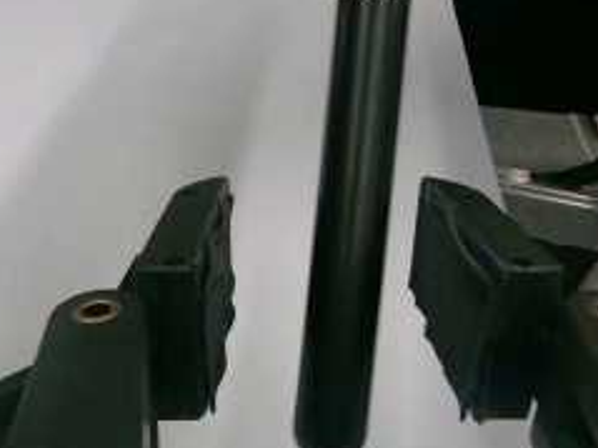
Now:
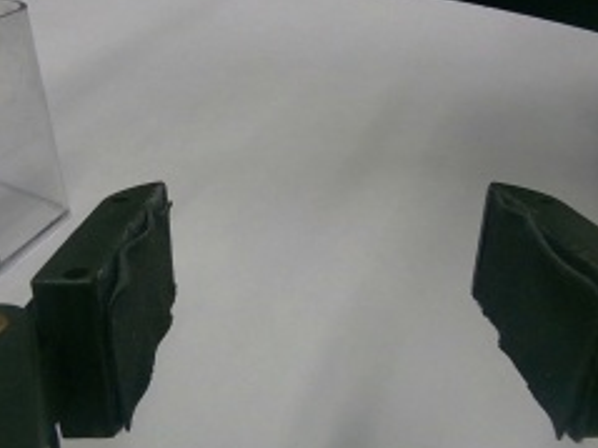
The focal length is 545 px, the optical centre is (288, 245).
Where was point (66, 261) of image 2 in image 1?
on the gripper
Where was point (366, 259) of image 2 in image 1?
hidden
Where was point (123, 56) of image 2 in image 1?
out of view
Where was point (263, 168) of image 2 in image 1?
[63, 212]
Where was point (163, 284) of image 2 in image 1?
on the gripper
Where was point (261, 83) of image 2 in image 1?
[47, 85]
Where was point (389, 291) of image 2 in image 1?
[234, 357]
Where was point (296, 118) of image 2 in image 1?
[97, 130]
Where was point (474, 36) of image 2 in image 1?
out of view
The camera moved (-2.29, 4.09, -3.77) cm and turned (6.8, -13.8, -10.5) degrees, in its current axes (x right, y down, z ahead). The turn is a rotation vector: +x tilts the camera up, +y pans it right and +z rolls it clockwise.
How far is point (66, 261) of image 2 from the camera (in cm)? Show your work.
Same point in image 1: it moves with the camera, so can't triangulate
Estimated depth ~ 8.0 cm
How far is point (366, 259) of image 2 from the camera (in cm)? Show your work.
Same point in image 1: hidden, so can't triangulate
Estimated depth ~ 22.9 cm
